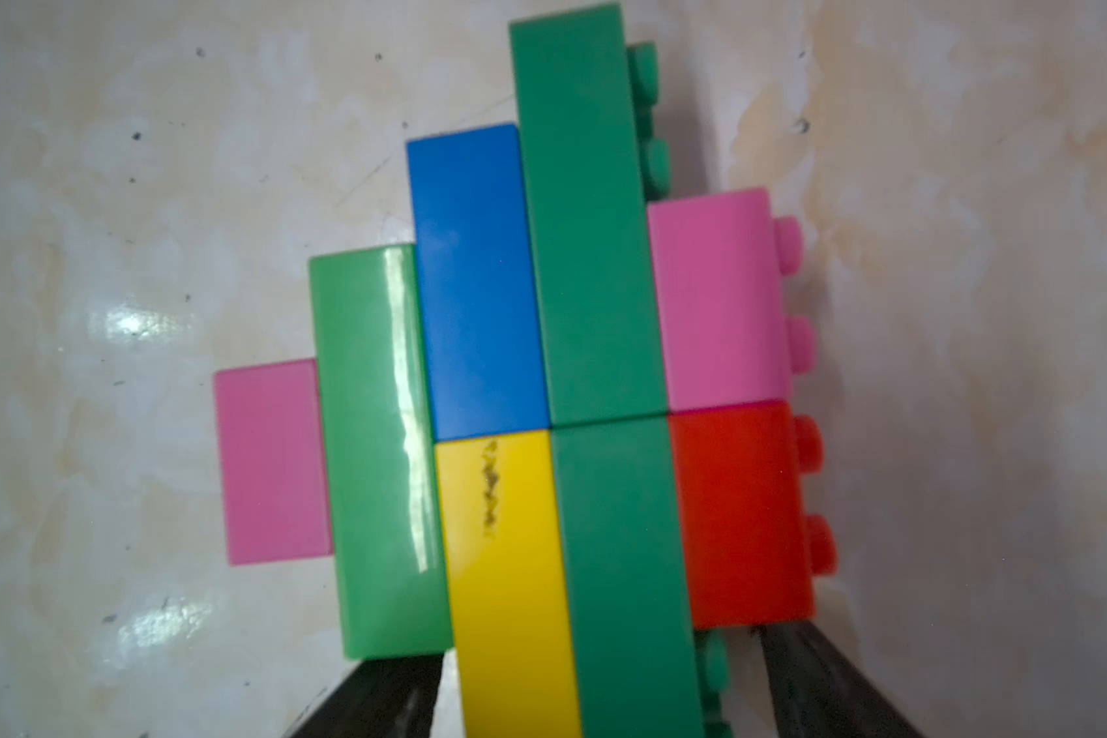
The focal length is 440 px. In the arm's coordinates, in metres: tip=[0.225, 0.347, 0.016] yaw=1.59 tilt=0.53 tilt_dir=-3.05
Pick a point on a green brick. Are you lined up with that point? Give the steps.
Green brick: pixel (366, 313)
Where the gripper would land: (605, 630)
Offset right in the image ≈ -0.040 m
Offset up in the image ≈ 0.060 m
Image right, in the arm's axes = (cos(yaw), sin(yaw)) = (cos(1.59), sin(1.59)) = (-0.019, 1.000)
Image up, in the arm's axes = (-sin(yaw), cos(yaw)) = (-1.000, -0.019)
Move = offset right × image right + offset up × image up = -0.040 × (-0.019, 1.000) + 0.060 × (-1.000, -0.019) = (-0.059, -0.041) m
Goal = tip + move = (0.225, 0.347) + (-0.059, -0.041) = (0.166, 0.306) m
Distance to move = √((-0.059)² + (-0.041)²) = 0.072 m
Lined up (within 0.02 m)? 0.072 ≥ 0.02, so no
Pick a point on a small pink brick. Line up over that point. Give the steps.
Small pink brick: pixel (266, 398)
Where the gripper would land: (605, 630)
Offset right in the image ≈ -0.058 m
Offset up in the image ≈ 0.046 m
Image right, in the arm's axes = (cos(yaw), sin(yaw)) = (cos(1.59), sin(1.59)) = (-0.019, 1.000)
Image up, in the arm's axes = (-sin(yaw), cos(yaw)) = (-1.000, -0.019)
Move = offset right × image right + offset up × image up = -0.058 × (-0.019, 1.000) + 0.046 × (-1.000, -0.019) = (-0.045, -0.059) m
Goal = tip + move = (0.225, 0.347) + (-0.045, -0.059) = (0.180, 0.288) m
Distance to move = √((-0.045)² + (-0.059)²) = 0.074 m
Lined up before moving (within 0.02 m)? 0.074 ≥ 0.02, so no
